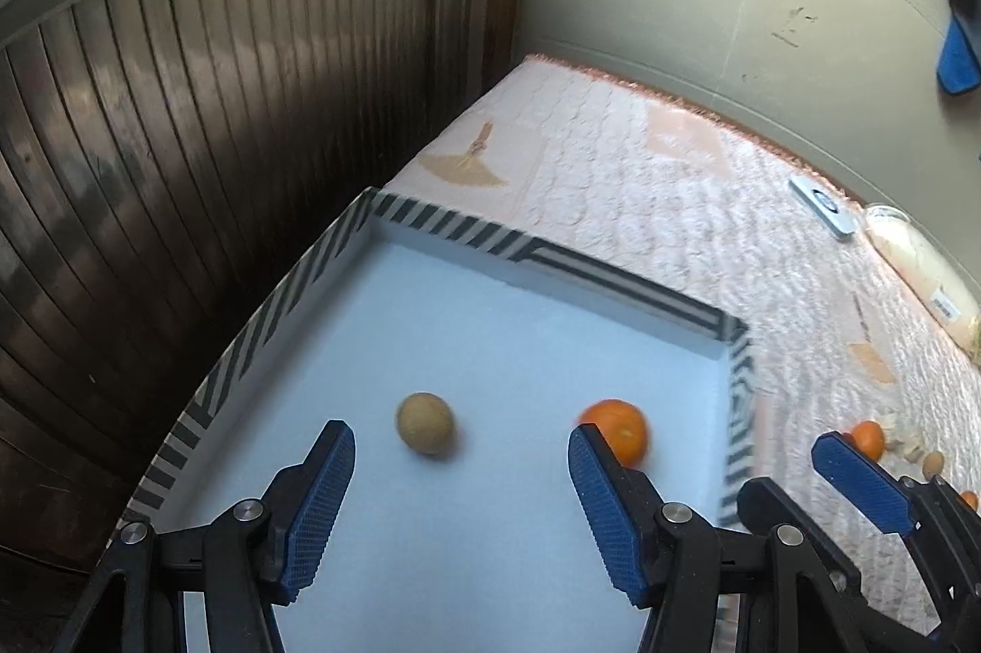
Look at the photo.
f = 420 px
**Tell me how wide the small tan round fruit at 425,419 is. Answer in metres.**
0.024 metres

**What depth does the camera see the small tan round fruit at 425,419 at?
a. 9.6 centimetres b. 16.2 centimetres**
b.

